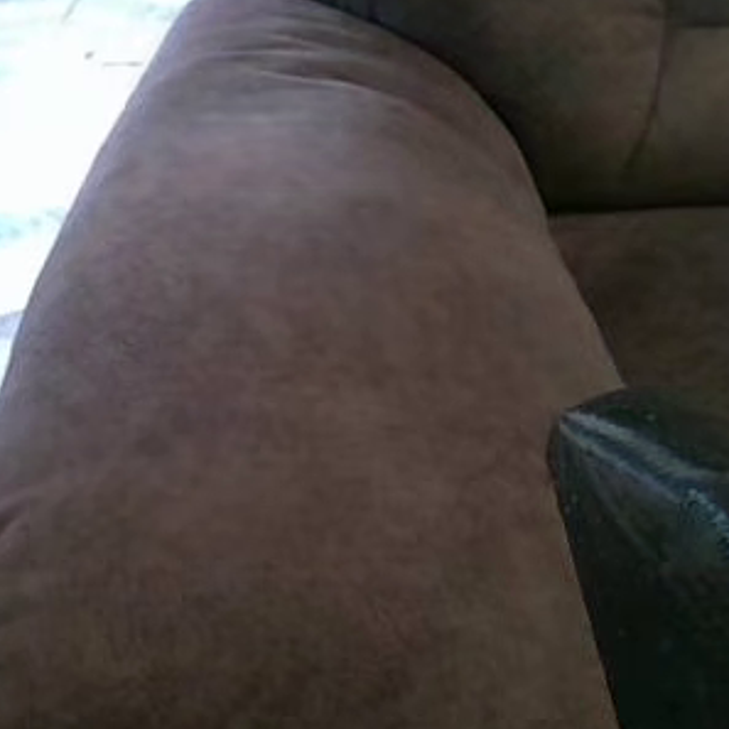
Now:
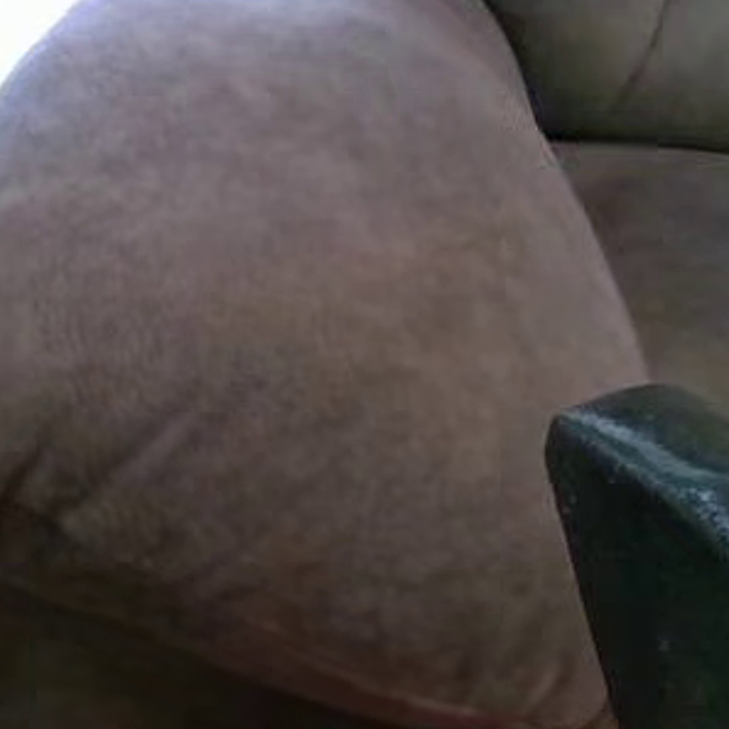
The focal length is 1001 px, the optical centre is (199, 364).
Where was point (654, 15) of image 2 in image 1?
[649, 86]
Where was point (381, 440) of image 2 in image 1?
[435, 705]
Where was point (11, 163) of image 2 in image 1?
[55, 443]
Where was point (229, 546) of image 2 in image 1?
out of view
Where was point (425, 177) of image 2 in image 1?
[445, 392]
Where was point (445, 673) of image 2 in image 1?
out of view
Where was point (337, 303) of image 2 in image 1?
[378, 570]
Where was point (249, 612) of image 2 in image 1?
out of view
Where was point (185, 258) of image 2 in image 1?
[230, 544]
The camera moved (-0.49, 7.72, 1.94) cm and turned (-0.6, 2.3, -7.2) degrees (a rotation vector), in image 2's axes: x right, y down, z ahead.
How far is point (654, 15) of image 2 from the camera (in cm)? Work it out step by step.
In image 1: (649, 86)
Lens distortion: small
Corrected for the turn = (649, 86) rotated by (0.6, -2.3, 7.2) degrees = (634, 135)
Shift in y = 135 - 15 = 120 px
Pixels from centre = 135 - 364 = -229 px
Depth = (focal length * move down - pixels from centre * move ahead) / shift = (1001 * 7.72 - (-229) * 1.94) / 120 = (7727.72 - (-444.26)) / 120 = 8171.98 / 120 = 68.1 cm
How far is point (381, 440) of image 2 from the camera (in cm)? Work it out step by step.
In image 1: (435, 705)
Lens distortion: small
Corrected for the turn = (435, 705) rotated by (0.6, -2.3, 7.2) degrees = (349, 715)
Shift in y = 715 - 440 = 275 px
Pixels from centre = 715 - 364 = 351 px
Depth = (focal length * move down - pixels from centre * move ahead) / shift = (1001 * 7.72 - 351 * 1.94) / 275 = (7727.72 - 680.94) / 275 = 7046.78 / 275 = 25.6 cm
